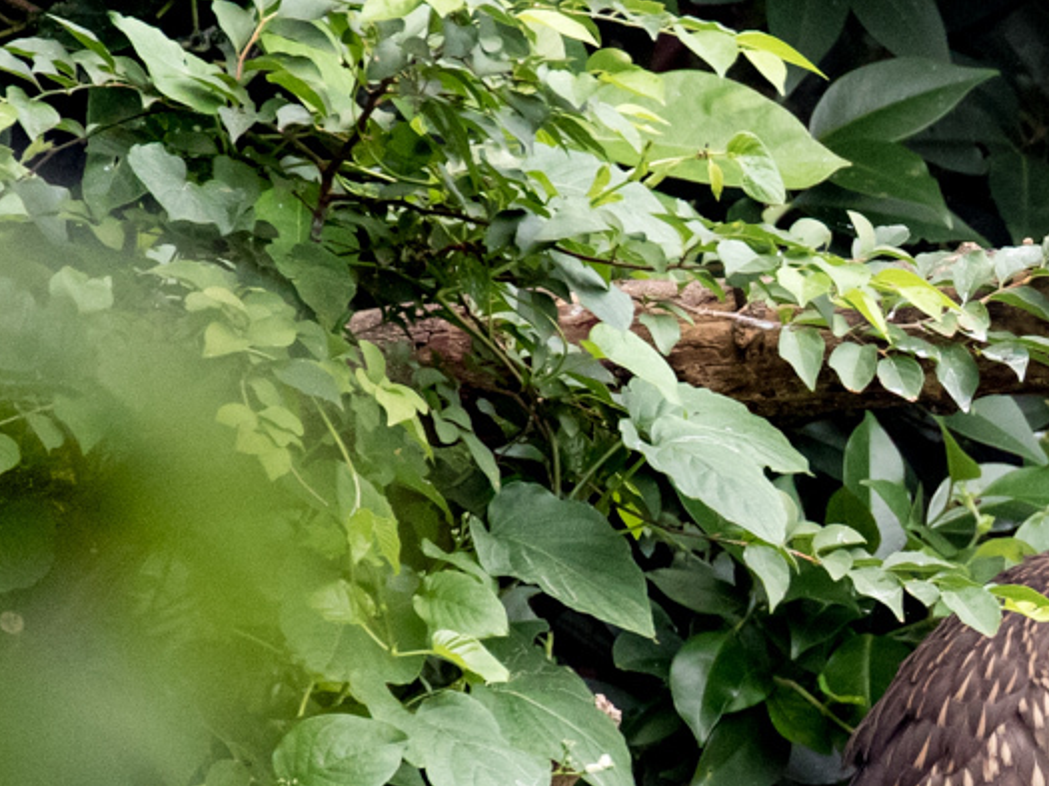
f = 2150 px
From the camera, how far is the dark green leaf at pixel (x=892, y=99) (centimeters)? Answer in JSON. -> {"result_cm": 163.4}
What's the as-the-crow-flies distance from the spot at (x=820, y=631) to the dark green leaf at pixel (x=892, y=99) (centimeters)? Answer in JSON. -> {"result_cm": 42.2}
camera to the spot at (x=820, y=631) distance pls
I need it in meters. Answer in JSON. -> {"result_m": 1.531}
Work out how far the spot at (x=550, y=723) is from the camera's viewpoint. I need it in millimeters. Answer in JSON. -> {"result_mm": 1246}
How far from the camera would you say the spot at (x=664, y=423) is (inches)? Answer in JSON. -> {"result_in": 49.4}
